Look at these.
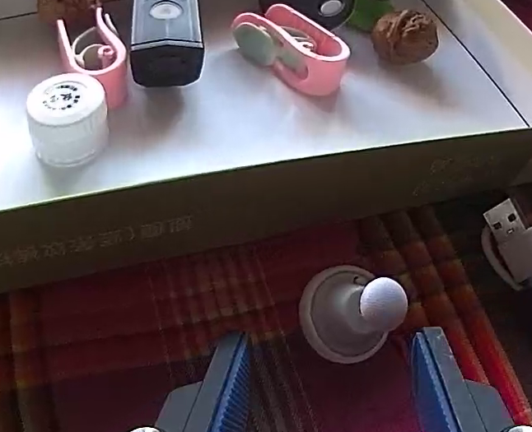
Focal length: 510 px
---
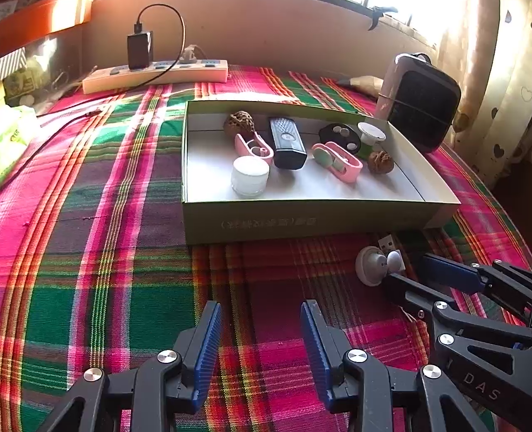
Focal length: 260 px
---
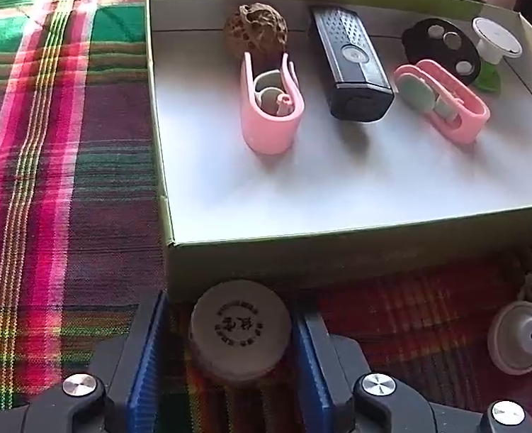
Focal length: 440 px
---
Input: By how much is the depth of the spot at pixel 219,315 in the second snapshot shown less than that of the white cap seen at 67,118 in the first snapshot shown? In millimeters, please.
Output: 40mm
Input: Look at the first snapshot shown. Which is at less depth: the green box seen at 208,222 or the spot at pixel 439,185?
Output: the green box seen at 208,222
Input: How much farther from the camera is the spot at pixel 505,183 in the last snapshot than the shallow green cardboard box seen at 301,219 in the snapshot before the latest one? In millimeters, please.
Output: 32mm
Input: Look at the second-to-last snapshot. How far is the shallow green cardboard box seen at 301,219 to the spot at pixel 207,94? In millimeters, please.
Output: 262mm
